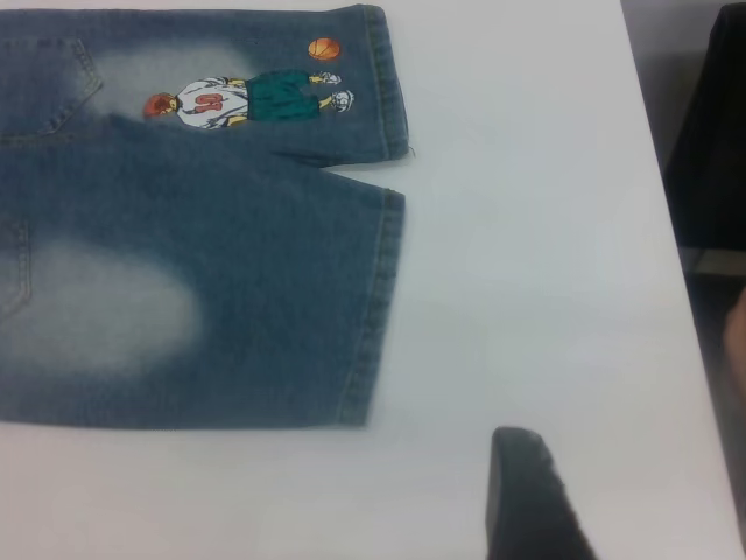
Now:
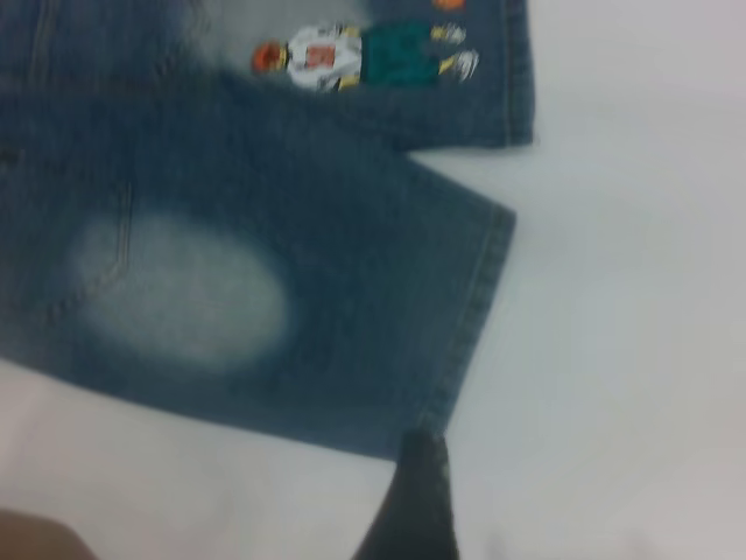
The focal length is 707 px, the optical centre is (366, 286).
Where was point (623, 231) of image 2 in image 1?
[499, 213]
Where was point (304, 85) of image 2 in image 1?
[195, 125]
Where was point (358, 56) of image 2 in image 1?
[244, 100]
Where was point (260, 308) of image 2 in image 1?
[169, 313]
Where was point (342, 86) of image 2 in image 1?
[230, 124]
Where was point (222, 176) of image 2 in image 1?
[121, 204]
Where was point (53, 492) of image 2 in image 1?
out of view
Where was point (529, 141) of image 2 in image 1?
[406, 153]
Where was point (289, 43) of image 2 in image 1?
[179, 95]
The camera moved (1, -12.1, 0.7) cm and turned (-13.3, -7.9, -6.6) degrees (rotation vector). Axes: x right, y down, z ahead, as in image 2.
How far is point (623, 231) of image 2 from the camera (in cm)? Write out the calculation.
Match in image 1: (499, 213)
Lens distortion: small
Corrected for the turn = (499, 213) rotated by (13.3, 7.9, 6.6) degrees = (632, 57)
Parallax in y = 57 − 231 = -174 px
Pixels from centre = 57 − 286 = -229 px
Depth = (focal length × move down − pixels from centre × move ahead) ÷ parallax = (707 × (-12.1) − (-229) × 0.7) ÷ (-174) = (-8554.7 − (-160.3)) ÷ (-174) = -8394.4 ÷ (-174) = 48.2 cm
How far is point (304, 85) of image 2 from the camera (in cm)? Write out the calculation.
Match in image 1: (195, 125)
Lens distortion: small
Corrected for the turn = (195, 125) rotated by (13.3, 7.9, 6.6) degrees = (316, -69)
Parallax in y = -69 − 85 = -154 px
Pixels from centre = -69 − 286 = -355 px
Depth = (focal length × move down − pixels from centre × move ahead) ÷ parallax = (707 × (-12.1) − (-355) × 0.7) ÷ (-154) = (-8554.7 − (-248.5)) ÷ (-154) = -8306.2 ÷ (-154) = 53.9 cm
